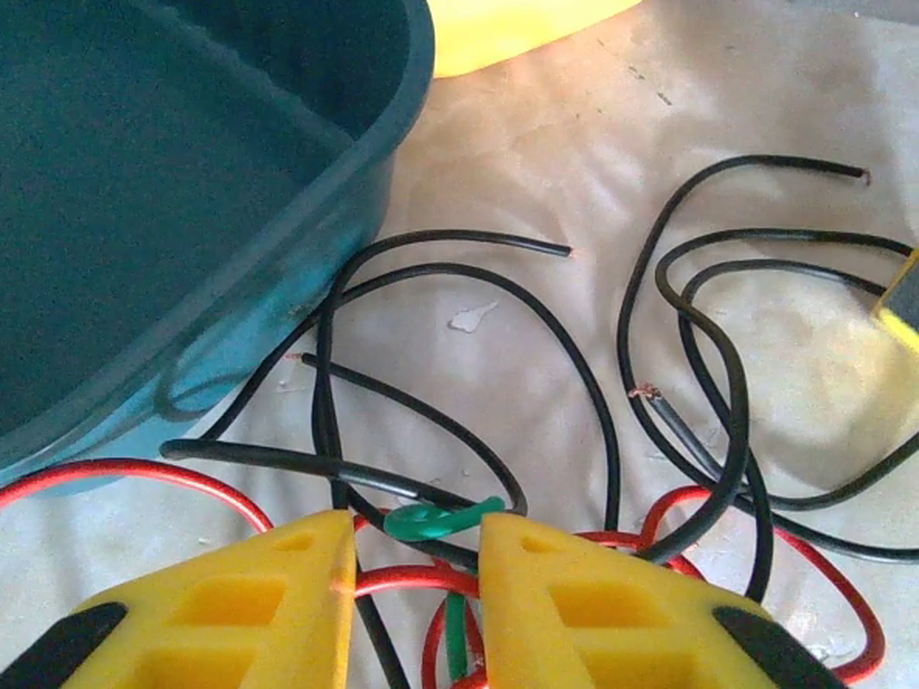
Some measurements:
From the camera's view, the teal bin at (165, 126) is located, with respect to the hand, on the left.
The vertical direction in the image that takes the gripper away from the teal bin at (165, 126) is down.
